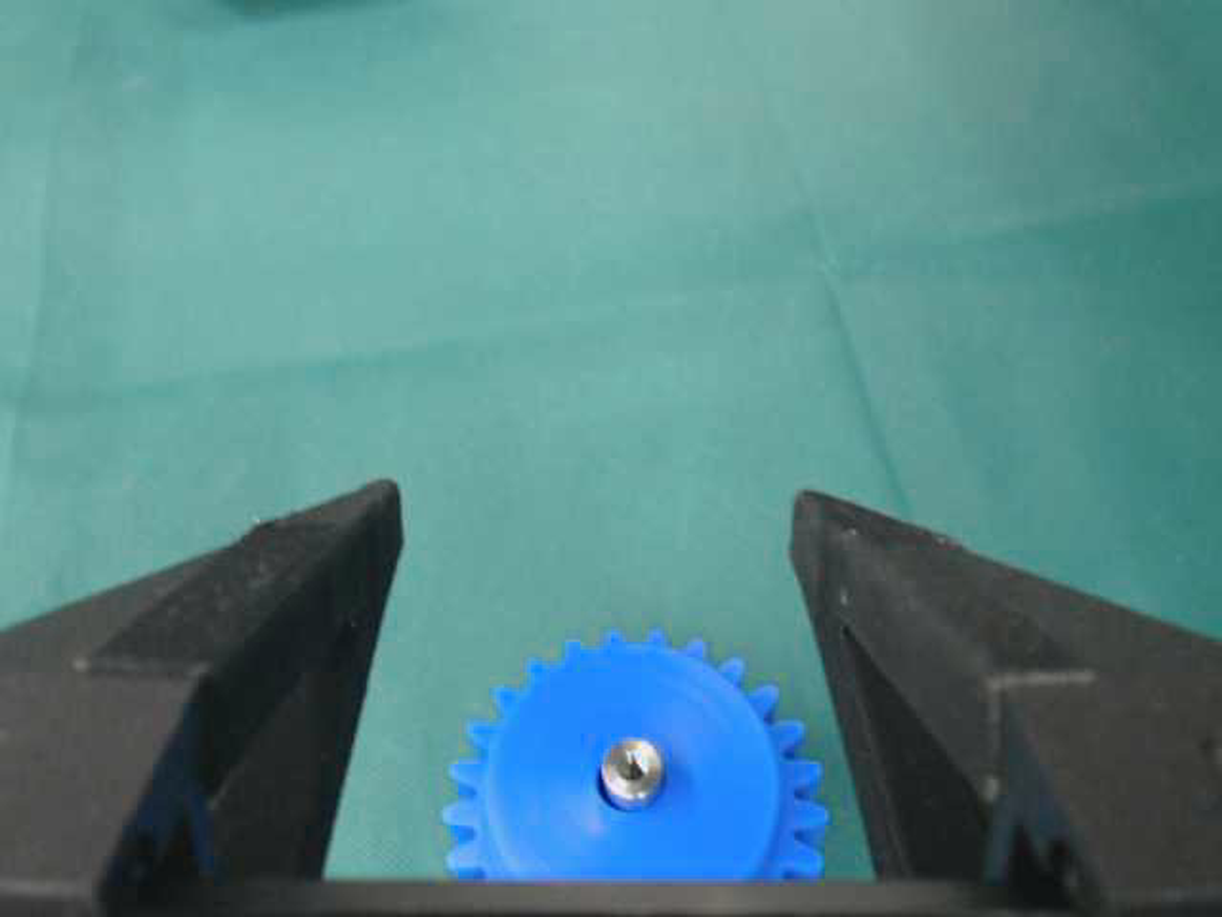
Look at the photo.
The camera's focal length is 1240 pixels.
### The shaft — how wide is it in reality?
1.2 centimeters

